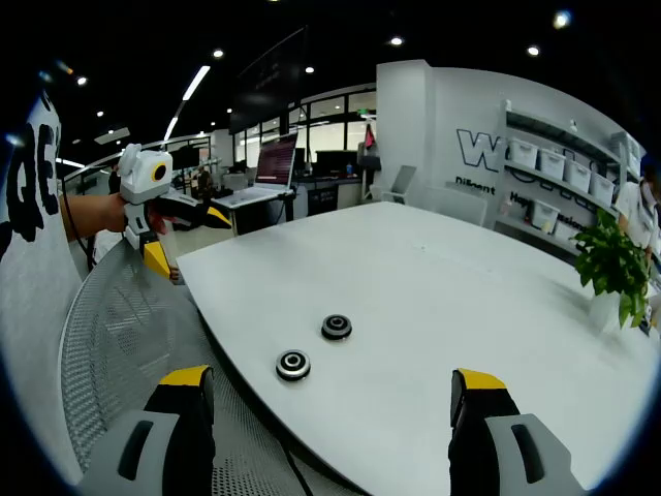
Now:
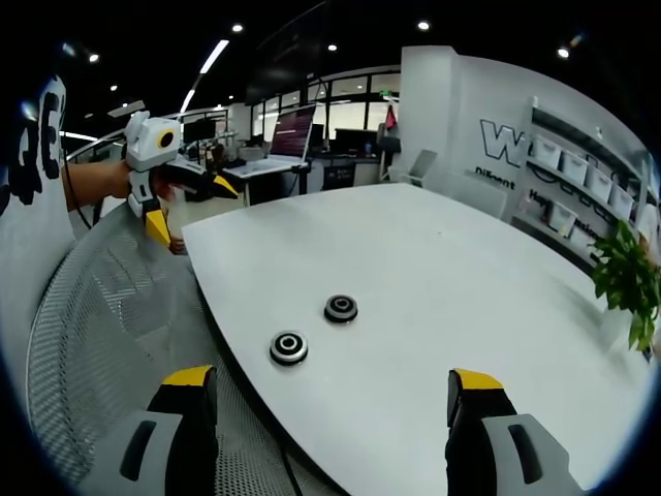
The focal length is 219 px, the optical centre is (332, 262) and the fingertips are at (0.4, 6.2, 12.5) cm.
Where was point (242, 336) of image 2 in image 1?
[248, 357]
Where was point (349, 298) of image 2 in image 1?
[343, 316]
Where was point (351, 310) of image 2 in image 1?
[346, 327]
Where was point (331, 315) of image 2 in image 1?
[327, 333]
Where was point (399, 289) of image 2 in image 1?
[388, 305]
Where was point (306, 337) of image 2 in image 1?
[308, 355]
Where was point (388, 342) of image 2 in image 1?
[383, 354]
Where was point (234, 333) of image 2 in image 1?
[240, 355]
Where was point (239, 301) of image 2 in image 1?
[240, 326]
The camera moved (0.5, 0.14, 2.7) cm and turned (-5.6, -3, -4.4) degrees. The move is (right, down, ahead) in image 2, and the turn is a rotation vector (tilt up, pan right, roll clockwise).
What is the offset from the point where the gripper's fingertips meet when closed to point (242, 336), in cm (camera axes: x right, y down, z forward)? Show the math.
Match in image 1: (248, 357)
Lens distortion: too large to triangulate
Depth by eye ≈ 25.0 cm
Right of the camera ≈ -11.5 cm
Down from the camera ≈ 9.4 cm
From the fingertips = (right, down, depth) - fingertips = (-11.5, 9.4, 25.0) - (0.4, 6.2, 12.5) = (-11.9, 3.2, 12.5) cm
Between the fingers? no
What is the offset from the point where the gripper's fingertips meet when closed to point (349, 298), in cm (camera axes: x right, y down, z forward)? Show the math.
Match in image 1: (343, 316)
Lens distortion: small
Corrected for the turn = (343, 316) rotated by (5.6, 3, 4.4) degrees = (351, 295)
Parallax in y = 295 - 298 = -3 px, too small to triangulate
Depth by eye ≈ 30.1 cm
Right of the camera = (x - centre x) · depth / focal length = (349 - 332) · 30.1 / 219 = 2.3 cm
Down from the camera = (y - centre y) · depth / focal length = (298 - 262) · 30.1 / 219 = 4.9 cm
From the fingertips = (right, down, depth) - fingertips = (2.3, 4.9, 30.1) - (0.4, 6.2, 12.5) = (1.9, -1.3, 17.6) cm
Between the fingers? no
